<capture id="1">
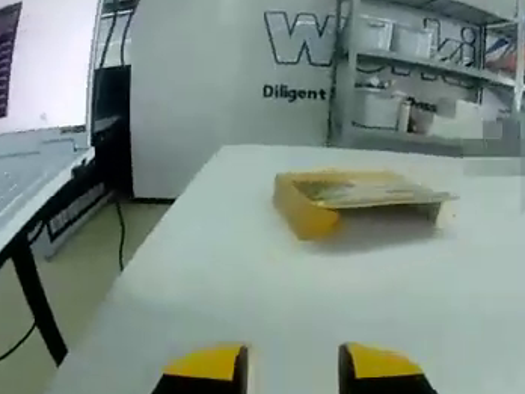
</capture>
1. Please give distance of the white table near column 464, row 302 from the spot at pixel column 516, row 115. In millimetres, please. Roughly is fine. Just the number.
2455
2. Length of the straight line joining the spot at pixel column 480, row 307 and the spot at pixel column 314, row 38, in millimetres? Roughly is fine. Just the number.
2606
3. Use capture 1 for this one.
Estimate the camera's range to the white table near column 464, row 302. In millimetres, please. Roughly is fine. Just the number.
265
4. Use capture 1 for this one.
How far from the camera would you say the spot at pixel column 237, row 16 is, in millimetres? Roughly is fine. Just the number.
2345
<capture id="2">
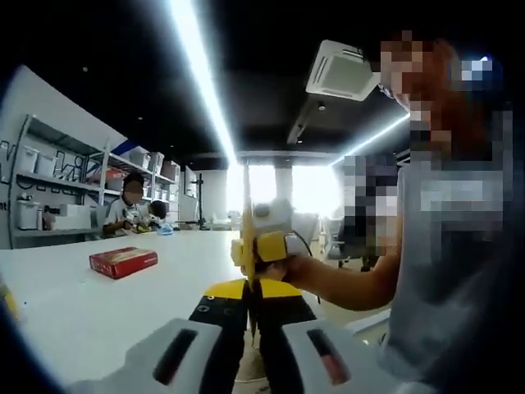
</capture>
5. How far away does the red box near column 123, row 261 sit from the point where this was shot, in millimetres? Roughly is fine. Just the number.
381
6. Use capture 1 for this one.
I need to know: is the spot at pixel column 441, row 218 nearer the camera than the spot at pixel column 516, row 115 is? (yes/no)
yes
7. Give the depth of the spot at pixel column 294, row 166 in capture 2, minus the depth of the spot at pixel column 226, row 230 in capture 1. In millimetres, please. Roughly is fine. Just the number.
4801
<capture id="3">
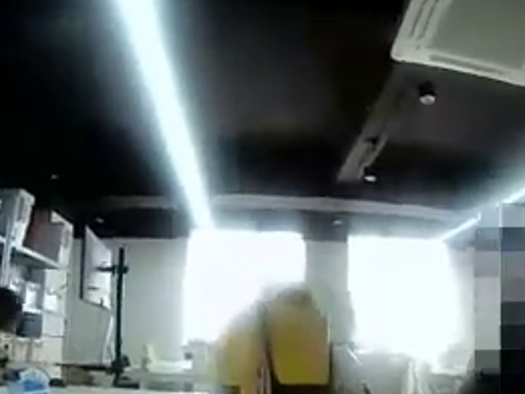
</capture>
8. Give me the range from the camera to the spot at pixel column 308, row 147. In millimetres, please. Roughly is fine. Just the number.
3817
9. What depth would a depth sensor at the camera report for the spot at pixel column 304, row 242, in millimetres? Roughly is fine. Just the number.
5298
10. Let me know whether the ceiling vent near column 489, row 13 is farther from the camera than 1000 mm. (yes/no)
yes
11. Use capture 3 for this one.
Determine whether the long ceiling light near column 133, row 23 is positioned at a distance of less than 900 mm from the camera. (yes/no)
no
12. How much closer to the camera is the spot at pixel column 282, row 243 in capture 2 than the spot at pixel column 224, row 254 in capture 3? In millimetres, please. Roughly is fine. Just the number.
5053
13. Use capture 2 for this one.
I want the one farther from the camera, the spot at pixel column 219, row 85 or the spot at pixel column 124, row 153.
spot at pixel column 124, row 153
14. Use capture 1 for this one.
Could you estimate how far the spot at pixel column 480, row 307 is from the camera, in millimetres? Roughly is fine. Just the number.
253
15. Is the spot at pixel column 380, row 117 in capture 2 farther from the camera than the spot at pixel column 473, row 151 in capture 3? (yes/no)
no
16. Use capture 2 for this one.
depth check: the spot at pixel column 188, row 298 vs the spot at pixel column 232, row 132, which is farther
spot at pixel column 232, row 132
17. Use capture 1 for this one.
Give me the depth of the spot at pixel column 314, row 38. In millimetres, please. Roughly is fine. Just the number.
2411
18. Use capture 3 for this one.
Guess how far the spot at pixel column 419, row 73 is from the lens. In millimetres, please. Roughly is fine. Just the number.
2639
